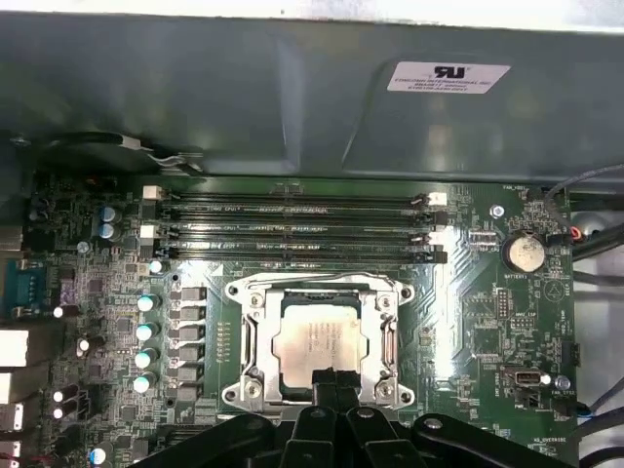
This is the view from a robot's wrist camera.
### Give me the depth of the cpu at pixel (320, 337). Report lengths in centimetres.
20.5

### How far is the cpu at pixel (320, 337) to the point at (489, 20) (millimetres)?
167

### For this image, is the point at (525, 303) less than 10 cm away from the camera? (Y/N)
N.

